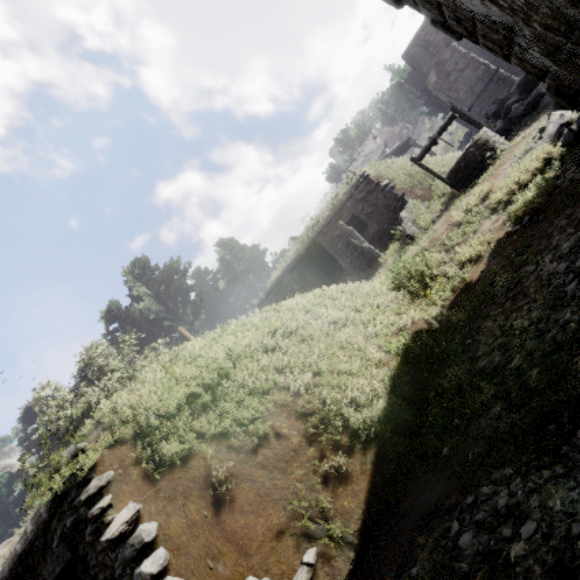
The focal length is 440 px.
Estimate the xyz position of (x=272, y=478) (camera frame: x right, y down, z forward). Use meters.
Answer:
(-0.23, 2.24, 5.51)

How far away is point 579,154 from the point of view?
794 centimetres

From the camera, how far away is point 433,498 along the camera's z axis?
459cm

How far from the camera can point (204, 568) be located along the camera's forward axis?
4775mm

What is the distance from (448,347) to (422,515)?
290 cm

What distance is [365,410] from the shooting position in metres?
6.05

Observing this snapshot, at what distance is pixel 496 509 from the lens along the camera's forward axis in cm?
368

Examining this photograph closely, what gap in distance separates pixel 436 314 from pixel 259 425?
3956 millimetres

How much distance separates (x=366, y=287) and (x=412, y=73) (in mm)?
38256

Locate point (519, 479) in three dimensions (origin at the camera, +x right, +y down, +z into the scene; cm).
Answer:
(182, 149, 373)

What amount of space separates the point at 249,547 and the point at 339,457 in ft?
4.79

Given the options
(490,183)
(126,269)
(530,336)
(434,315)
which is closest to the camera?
(530,336)

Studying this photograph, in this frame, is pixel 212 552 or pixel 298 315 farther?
pixel 298 315

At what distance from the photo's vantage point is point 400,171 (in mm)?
18147

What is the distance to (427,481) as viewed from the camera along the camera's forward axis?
4944mm

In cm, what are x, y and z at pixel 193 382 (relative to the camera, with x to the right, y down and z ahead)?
(-140, 130, 636)

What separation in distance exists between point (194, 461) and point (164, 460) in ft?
1.18

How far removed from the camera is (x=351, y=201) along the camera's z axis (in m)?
17.6

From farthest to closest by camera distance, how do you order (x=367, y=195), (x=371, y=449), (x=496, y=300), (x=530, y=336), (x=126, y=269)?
1. (x=126, y=269)
2. (x=367, y=195)
3. (x=496, y=300)
4. (x=371, y=449)
5. (x=530, y=336)

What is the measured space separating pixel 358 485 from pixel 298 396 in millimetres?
1450

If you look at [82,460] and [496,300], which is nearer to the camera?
[82,460]

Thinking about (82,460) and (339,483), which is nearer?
(82,460)

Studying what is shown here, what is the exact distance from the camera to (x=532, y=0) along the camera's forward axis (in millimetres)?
2722
